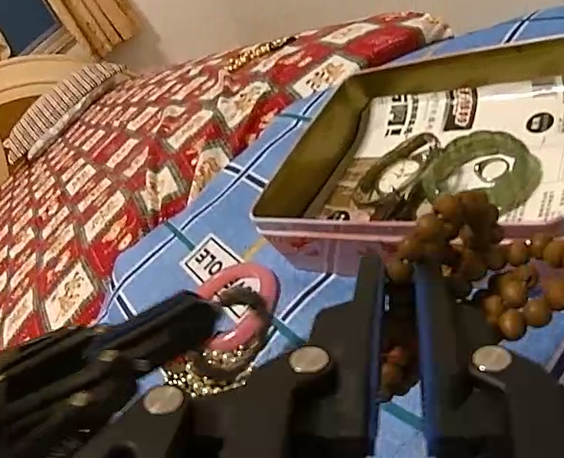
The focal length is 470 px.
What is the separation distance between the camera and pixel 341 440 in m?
0.07

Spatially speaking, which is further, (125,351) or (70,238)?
(70,238)

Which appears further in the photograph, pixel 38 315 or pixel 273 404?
pixel 38 315

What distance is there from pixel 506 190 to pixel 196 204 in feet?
0.92

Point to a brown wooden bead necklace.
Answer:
(515, 279)

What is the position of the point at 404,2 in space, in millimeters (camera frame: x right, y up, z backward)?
(416, 801, -1483)

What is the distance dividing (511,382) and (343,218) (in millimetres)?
244

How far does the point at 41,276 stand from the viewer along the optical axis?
594 millimetres

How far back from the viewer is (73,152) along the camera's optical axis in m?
1.25

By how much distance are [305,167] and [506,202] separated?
0.482 feet

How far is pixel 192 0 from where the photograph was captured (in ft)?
7.59

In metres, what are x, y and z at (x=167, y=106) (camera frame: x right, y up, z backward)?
(-0.236, 0.235, -0.902)

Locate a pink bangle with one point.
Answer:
(247, 294)

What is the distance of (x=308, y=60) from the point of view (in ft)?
1.93

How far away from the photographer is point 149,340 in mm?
172

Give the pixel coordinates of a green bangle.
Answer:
[488, 168]

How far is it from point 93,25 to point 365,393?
7.664 ft

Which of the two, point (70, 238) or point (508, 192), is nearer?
point (508, 192)

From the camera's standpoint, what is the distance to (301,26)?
195.1cm

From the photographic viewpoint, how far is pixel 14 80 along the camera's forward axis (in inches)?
73.62
